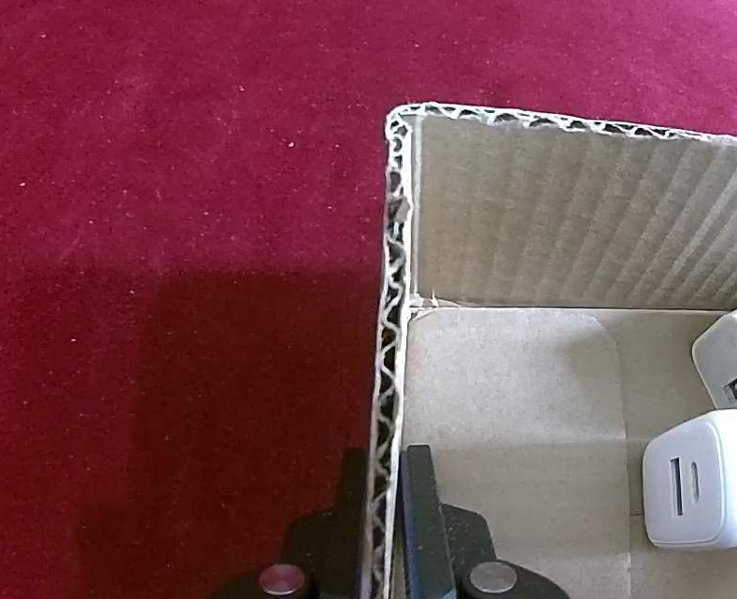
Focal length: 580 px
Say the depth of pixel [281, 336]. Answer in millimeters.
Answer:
approx. 203 mm
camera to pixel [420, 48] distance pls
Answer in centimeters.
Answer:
approx. 26.9 cm
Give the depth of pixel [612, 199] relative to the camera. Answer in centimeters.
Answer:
approx. 17.2 cm
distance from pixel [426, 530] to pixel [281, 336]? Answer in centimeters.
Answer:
approx. 10.9 cm
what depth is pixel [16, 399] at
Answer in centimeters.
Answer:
approx. 20.1 cm
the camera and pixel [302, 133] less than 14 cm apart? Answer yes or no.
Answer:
no
